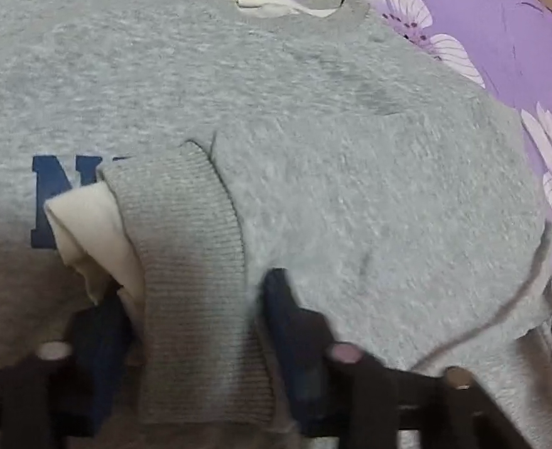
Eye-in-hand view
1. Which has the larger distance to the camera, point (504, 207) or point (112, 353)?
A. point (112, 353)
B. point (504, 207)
B
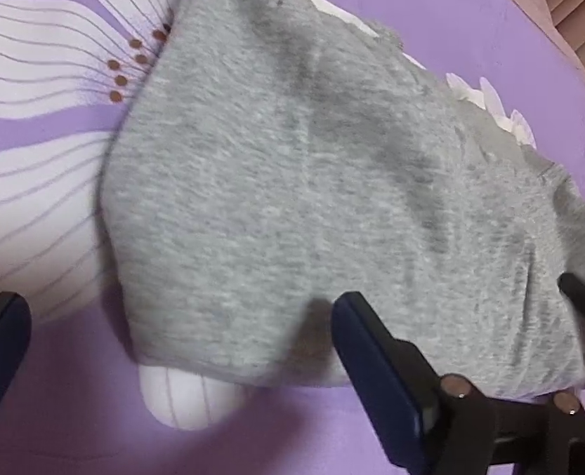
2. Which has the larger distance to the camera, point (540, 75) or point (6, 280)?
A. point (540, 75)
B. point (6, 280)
A
